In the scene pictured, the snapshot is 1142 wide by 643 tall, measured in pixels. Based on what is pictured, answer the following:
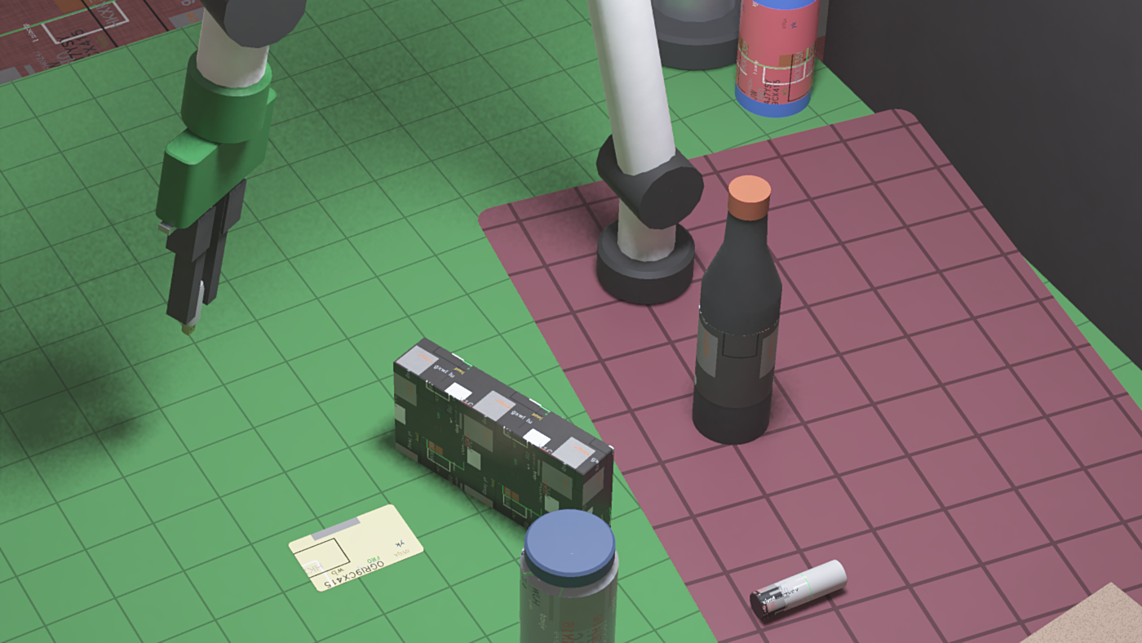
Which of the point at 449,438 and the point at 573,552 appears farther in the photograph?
the point at 449,438

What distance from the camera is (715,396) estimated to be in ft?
7.017

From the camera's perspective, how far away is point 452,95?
2.475m

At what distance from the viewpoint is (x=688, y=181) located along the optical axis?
2.214m

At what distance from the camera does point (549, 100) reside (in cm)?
247.2

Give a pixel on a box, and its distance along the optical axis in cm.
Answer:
(496, 440), 206.2 cm

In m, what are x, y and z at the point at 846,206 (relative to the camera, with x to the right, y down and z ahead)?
(0.231, -0.096, 2.376)

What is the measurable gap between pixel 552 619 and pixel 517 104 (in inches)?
27.05

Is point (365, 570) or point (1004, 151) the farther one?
point (1004, 151)

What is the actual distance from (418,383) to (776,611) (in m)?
0.311

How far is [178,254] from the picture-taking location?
1992mm

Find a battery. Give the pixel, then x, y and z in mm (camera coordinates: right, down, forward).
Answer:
[798, 589], at (163, 192, 2036)

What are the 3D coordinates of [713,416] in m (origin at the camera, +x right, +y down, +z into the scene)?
(0.108, 0.072, 2.154)

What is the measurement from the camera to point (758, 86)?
2.444m

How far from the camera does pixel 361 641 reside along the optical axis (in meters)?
2.017

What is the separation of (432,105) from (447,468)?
452 millimetres

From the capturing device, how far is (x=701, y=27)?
2.497 meters

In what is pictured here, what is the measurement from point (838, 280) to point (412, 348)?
397 mm

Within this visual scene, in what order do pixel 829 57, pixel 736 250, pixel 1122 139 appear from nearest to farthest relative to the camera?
pixel 736 250 → pixel 1122 139 → pixel 829 57
